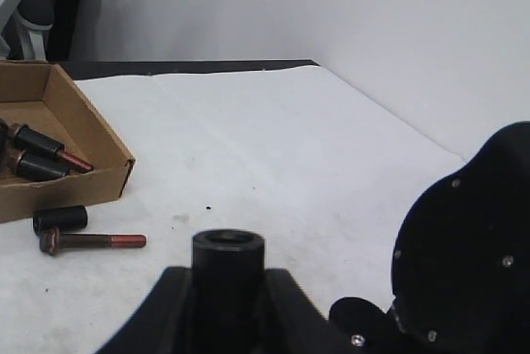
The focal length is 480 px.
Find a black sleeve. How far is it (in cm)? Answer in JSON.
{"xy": [228, 255], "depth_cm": 10.6}
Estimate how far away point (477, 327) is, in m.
0.150
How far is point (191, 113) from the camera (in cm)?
55.8
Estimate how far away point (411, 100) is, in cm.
75.5
